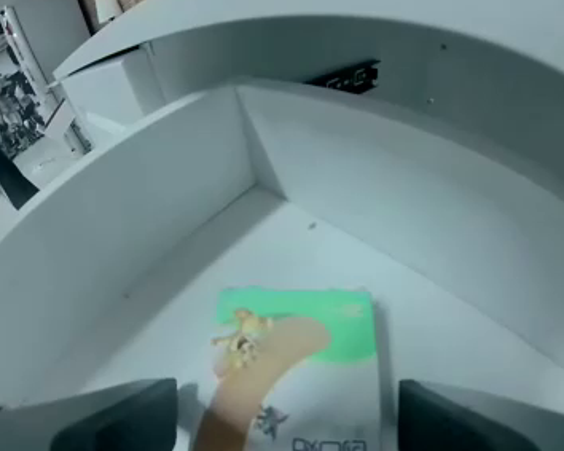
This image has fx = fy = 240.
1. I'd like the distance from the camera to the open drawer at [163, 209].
roughly 5.2 inches
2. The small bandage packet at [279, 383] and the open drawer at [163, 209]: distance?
roughly 4.4 inches
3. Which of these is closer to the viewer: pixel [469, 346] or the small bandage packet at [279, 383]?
the small bandage packet at [279, 383]
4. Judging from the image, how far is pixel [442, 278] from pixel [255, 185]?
roughly 5.5 inches
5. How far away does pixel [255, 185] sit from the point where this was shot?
roughly 7.3 inches
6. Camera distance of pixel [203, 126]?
roughly 5.1 inches
